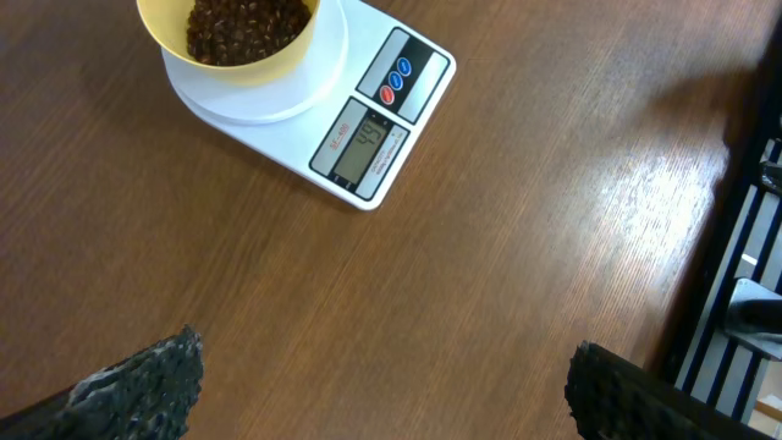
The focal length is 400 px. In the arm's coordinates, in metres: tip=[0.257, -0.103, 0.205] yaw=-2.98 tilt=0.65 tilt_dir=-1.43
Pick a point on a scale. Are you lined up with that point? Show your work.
Scale: at (332, 120)
Going straight down, the gripper lands at: (384, 317)
Gap right in the picture ≈ -0.042 m
Gap up in the picture ≈ 0.151 m
Picture right, in the arm's axes = (cos(yaw), sin(yaw)) = (cos(-2.98), sin(-2.98)) = (-0.987, -0.161)
Picture up, in the arm's axes = (-sin(yaw), cos(yaw)) = (0.161, -0.987)
Move = gap right × picture right + gap up × picture up = -0.042 × (-0.987, -0.161) + 0.151 × (0.161, -0.987) = (0.066, -0.142) m
New position = tip + move = (0.257, -0.103) + (0.066, -0.142) = (0.323, -0.245) m
Distance to move = √(0.066² + (-0.142)²) = 0.157 m
Lined up (within 0.02 m)? 0.157 ≥ 0.02, so no
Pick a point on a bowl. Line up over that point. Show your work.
Bowl: at (164, 20)
Going straight down, the gripper lands at: (384, 317)
Gap right in the picture ≈ -0.152 m
Gap up in the picture ≈ 0.197 m
Picture right, in the arm's axes = (cos(yaw), sin(yaw)) = (cos(-2.98), sin(-2.98)) = (-0.987, -0.161)
Picture up, in the arm's axes = (-sin(yaw), cos(yaw)) = (0.161, -0.987)
Move = gap right × picture right + gap up × picture up = -0.152 × (-0.987, -0.161) + 0.197 × (0.161, -0.987) = (0.182, -0.170) m
New position = tip + move = (0.257, -0.103) + (0.182, -0.170) = (0.439, -0.273) m
Distance to move = √(0.182² + (-0.170)²) = 0.249 m
Lined up already (within 0.02 m)? 0.249 ≥ 0.02, so no
